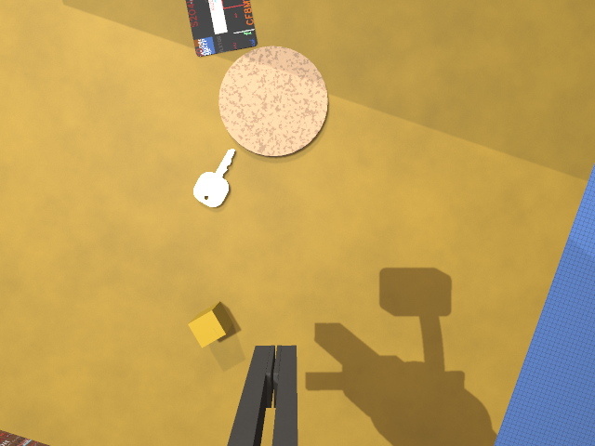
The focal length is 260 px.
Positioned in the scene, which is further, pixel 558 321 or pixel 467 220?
pixel 558 321

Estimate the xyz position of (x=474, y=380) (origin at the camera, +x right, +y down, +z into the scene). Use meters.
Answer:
(0.160, 0.142, 0.231)

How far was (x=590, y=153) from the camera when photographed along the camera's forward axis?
0.742 ft

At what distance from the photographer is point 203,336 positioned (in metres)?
0.206

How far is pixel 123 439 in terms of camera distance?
231 mm

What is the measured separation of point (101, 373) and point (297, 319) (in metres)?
0.181

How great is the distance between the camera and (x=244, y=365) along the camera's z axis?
0.754 feet

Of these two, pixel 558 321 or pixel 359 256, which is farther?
pixel 558 321

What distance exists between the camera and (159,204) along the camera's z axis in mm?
226

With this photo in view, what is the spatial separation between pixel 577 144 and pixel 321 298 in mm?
264

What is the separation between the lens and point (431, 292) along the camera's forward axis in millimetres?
229

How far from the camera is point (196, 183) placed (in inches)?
8.74

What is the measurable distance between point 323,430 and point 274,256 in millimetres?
164

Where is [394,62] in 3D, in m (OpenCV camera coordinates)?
(0.085, -0.140, 0.223)

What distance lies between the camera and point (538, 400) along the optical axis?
1041 mm

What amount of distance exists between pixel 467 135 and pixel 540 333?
4.170 ft
